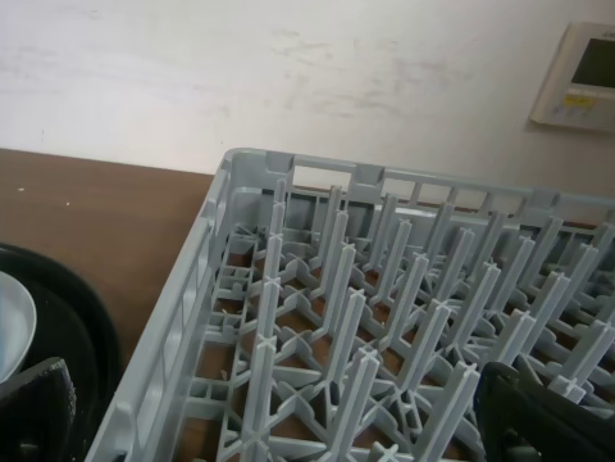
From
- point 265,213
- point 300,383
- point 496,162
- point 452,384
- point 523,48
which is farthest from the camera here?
point 496,162

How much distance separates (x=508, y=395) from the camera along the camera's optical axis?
8.7cm

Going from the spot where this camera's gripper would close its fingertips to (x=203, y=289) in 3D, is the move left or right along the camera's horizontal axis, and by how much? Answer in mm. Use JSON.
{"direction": "left", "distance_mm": 64}

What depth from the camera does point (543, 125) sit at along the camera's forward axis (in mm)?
597

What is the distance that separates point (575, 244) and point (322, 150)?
32.5 centimetres

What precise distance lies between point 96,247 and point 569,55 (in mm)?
605

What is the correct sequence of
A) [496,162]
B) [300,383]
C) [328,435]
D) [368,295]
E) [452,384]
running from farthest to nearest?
[496,162] > [368,295] > [300,383] > [328,435] > [452,384]

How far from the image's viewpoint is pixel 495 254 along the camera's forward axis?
1.524ft

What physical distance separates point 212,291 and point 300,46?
0.355 metres

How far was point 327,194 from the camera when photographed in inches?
18.11

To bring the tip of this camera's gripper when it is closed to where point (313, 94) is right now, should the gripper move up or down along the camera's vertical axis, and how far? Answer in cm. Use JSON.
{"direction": "up", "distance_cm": 21.9}

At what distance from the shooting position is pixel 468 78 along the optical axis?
1.851 ft

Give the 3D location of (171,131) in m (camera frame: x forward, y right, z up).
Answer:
(0.577, -0.195, 0.142)

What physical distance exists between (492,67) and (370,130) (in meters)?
0.170

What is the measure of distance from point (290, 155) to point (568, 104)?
1.290ft

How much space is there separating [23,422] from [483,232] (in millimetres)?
437

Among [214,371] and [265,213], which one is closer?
[214,371]

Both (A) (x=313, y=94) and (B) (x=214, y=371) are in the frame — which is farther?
(A) (x=313, y=94)

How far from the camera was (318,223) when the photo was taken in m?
0.466

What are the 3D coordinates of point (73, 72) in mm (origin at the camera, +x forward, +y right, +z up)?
(531, -316, 214)

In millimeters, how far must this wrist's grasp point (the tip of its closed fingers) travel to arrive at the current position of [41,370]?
48

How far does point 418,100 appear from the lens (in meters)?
0.575

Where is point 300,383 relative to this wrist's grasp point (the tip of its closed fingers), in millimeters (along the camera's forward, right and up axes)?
(196, 4, -71)

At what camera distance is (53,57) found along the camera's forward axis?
20.51 inches

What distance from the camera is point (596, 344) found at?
284mm

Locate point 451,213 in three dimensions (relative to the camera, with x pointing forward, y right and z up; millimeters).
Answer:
(451, 149, 18)

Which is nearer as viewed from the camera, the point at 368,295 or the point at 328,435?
the point at 328,435
